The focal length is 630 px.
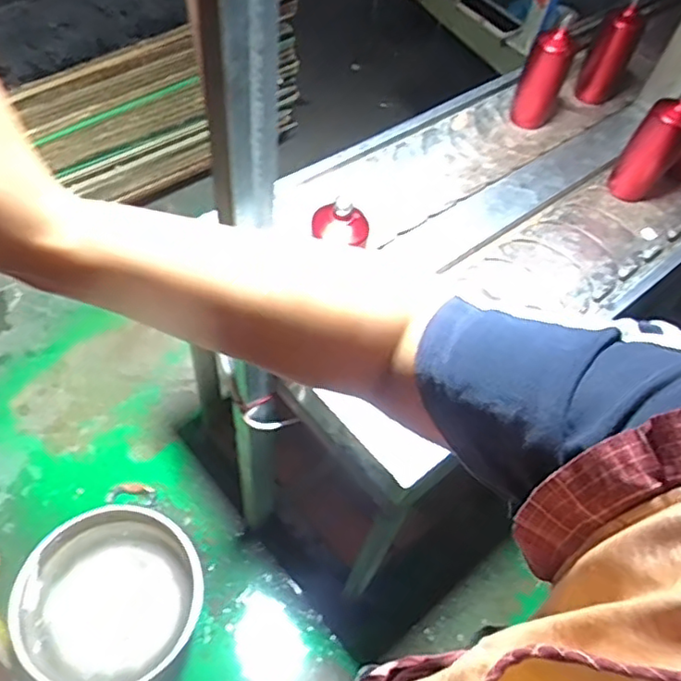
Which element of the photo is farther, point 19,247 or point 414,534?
point 414,534

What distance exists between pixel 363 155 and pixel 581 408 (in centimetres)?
98.7

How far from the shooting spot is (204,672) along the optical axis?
123.8 centimetres

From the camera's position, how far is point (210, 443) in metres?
1.471

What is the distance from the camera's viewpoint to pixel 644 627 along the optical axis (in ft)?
0.679

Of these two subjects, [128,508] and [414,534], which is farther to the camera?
[414,534]

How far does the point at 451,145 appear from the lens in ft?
4.030

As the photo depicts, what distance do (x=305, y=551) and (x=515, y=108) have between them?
41.38 inches

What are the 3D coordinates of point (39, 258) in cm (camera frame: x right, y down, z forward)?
(-12.7, -3.5, 26.2)

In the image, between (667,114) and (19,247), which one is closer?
(19,247)

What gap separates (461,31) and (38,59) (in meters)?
1.001

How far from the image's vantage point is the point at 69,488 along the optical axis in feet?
4.610

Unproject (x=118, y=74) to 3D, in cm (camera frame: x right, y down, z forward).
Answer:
(-54.7, -65.5, 154.8)

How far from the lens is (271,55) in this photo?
53.1 cm

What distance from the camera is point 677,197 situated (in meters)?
1.203

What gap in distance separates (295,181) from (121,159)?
77.2 centimetres

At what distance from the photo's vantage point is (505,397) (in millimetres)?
290

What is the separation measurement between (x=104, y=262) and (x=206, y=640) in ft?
3.944

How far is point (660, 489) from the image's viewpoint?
226mm

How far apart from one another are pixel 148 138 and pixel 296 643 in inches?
51.91

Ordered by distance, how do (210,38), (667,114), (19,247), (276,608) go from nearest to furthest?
1. (19,247)
2. (210,38)
3. (667,114)
4. (276,608)

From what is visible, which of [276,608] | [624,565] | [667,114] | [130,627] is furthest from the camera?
[276,608]

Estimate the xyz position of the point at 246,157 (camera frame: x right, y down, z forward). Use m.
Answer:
(-0.090, -0.174, 0.603)
